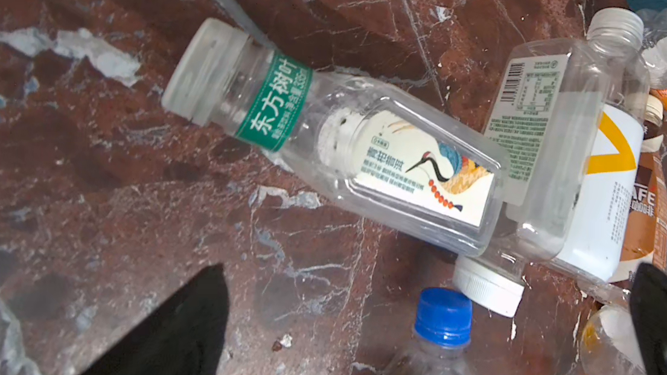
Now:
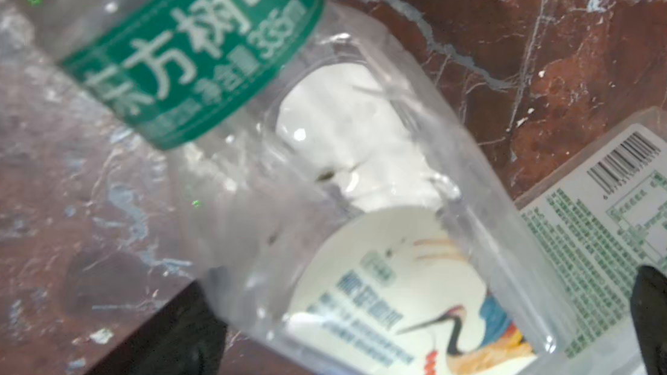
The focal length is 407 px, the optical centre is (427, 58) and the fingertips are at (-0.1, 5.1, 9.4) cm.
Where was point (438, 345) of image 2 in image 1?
[431, 176]
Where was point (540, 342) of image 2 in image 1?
[490, 165]
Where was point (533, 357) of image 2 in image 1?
[491, 175]
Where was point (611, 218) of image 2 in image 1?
[519, 110]
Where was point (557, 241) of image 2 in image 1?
[502, 141]
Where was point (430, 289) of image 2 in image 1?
[408, 145]
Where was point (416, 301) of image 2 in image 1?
[405, 153]
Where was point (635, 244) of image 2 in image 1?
[532, 111]
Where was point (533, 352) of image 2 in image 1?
[489, 171]
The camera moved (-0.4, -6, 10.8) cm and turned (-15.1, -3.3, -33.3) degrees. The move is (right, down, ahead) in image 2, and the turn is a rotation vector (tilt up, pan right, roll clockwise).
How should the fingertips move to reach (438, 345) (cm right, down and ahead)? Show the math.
In image 1: (431, 176)
Lens distortion: small
Without the rotation = (431, 176) rotated by (15.1, 3.3, 33.3) degrees = (420, 61)
Parallax in y = 61 - 345 = -284 px
Pixels from centre = 61 - 58 = 3 px
Depth = (focal length × move down - pixels from centre × move ahead) / parallax = (407 × (-6) - 3 × 10.8) / (-284) = (-2442 - 32.4) / (-284) = -2474.4 / (-284) = 8.7 cm
Right of the camera ≈ 0.2 cm
Down from the camera ≈ 5.7 cm
From the fingertips = (right, down, depth) - fingertips = (0.2, 5.7, 8.7) - (-0.1, 5.1, 9.4) = (0.3, 0.6, -0.7) cm
Would closing now pinch that exact spot? yes
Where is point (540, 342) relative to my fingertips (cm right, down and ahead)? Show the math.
In image 1: (490, 165)
Lens distortion: small
Without the rotation = (490, 165) rotated by (15.1, 3.3, 33.3) degrees = (473, 84)
Parallax in y = 84 - 342 = -258 px
Pixels from centre = 84 - 58 = 26 px
Depth = (focal length × move down - pixels from centre × move ahead) / parallax = (407 × (-6) - 26 × 10.8) / (-258) = (-2442 - 280.8) / (-258) = -2722.8 / (-258) = 10.6 cm
Right of the camera ≈ 2.9 cm
Down from the camera ≈ 7.0 cm
From the fingertips = (right, down, depth) - fingertips = (2.9, 7.0, 10.6) - (-0.1, 5.1, 9.4) = (3.0, 1.9, 1.2) cm
Would closing now pinch that exact spot? no
